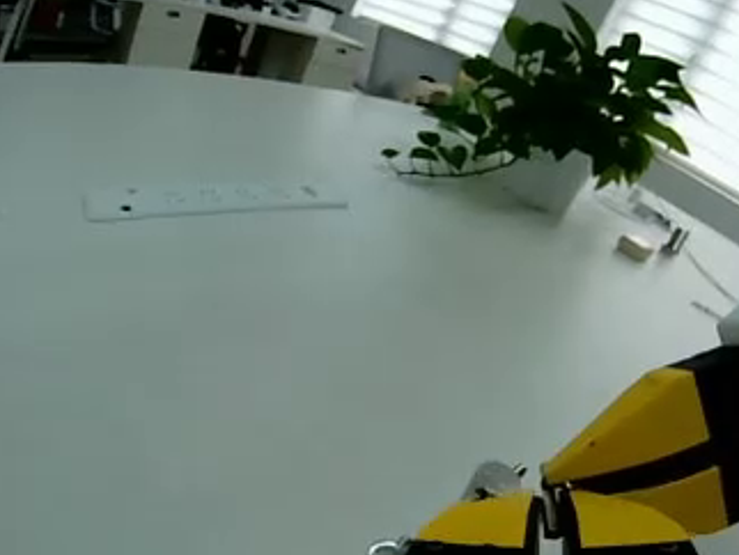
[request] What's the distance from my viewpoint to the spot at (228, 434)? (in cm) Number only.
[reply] 24.3
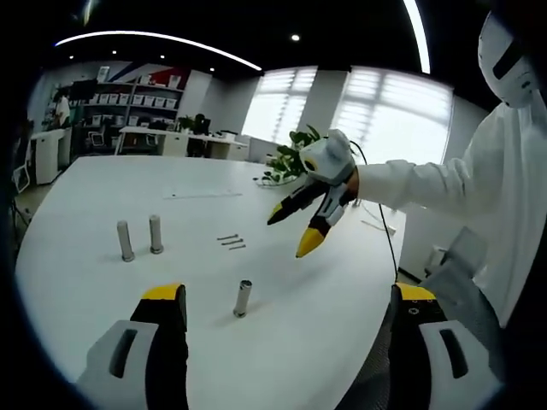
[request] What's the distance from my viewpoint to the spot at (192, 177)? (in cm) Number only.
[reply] 66.5
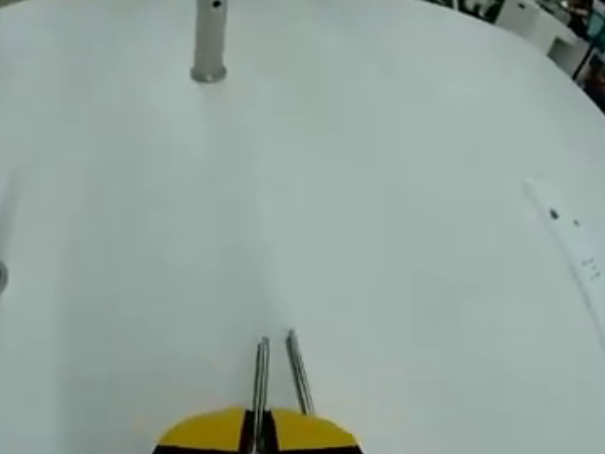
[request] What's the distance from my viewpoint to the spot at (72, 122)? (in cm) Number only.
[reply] 18.1
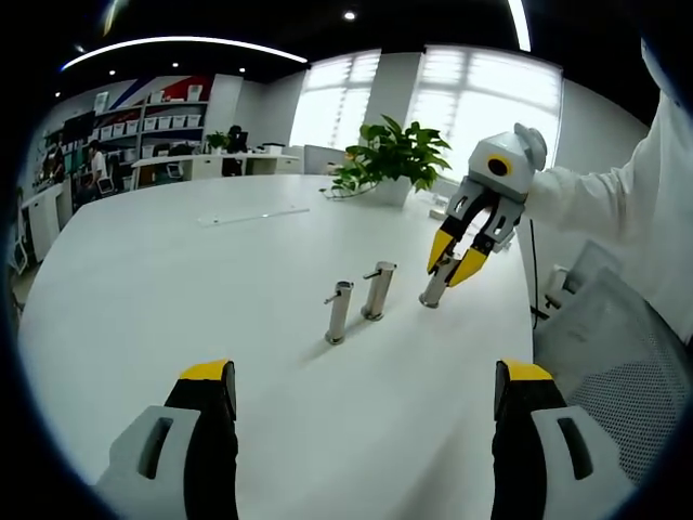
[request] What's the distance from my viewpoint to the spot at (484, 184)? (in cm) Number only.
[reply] 22.8
